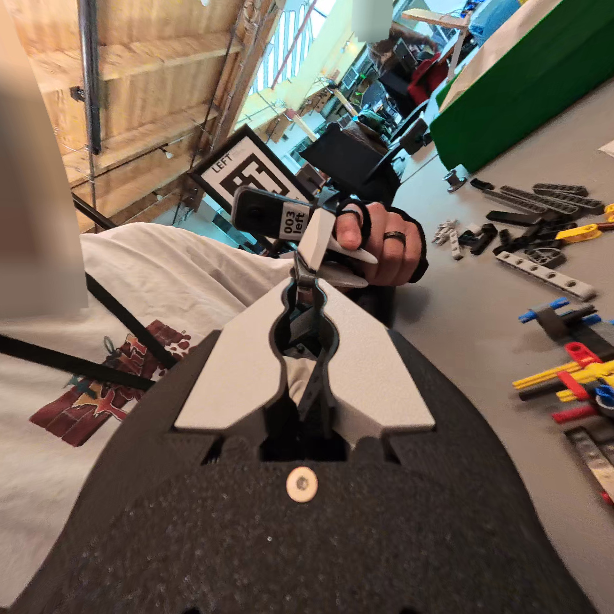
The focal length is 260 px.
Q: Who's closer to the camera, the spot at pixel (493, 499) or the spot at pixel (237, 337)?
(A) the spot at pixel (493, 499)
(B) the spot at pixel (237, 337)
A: A
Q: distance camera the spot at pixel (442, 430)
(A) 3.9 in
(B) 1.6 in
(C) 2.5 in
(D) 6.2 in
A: C
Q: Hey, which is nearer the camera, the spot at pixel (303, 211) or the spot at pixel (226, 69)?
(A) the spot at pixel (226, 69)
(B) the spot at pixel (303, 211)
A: B
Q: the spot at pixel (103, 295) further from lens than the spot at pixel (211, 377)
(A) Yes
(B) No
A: A
